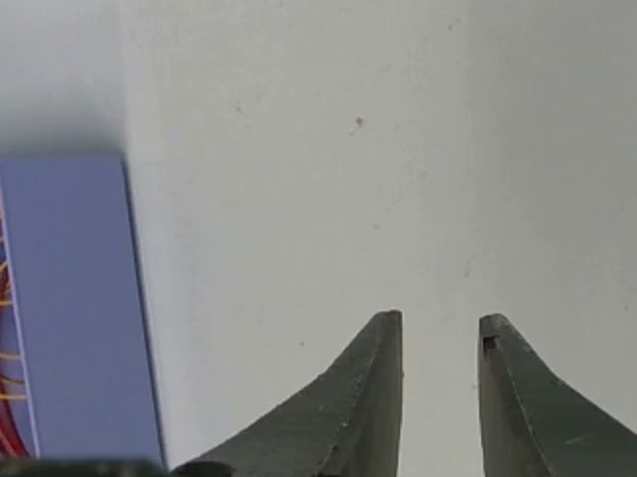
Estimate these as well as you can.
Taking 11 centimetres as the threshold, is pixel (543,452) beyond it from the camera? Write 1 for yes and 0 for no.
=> 0
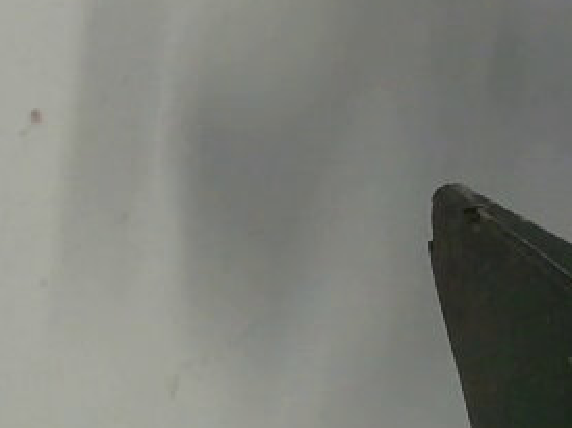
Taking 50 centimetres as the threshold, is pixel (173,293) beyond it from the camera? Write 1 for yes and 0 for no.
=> 0
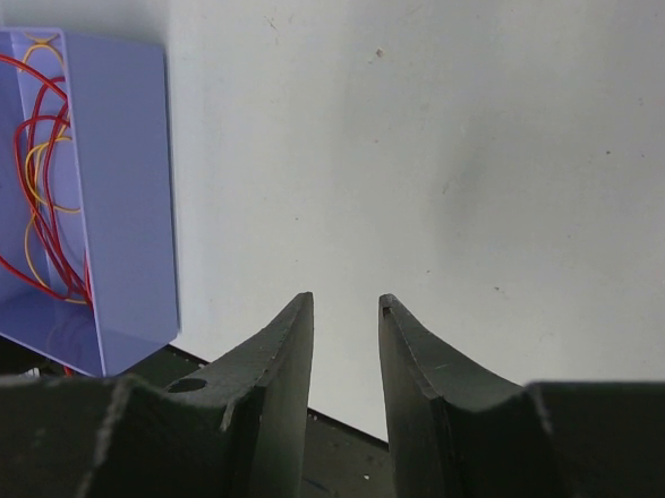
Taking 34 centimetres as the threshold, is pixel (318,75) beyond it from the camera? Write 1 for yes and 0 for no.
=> 0
